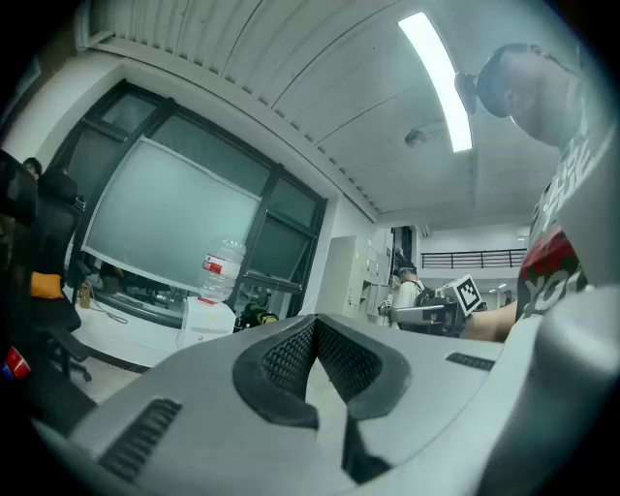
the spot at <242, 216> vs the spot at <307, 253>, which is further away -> spot at <307, 253>
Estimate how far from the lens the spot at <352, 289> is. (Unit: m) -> 1.49
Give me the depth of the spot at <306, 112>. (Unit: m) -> 1.26
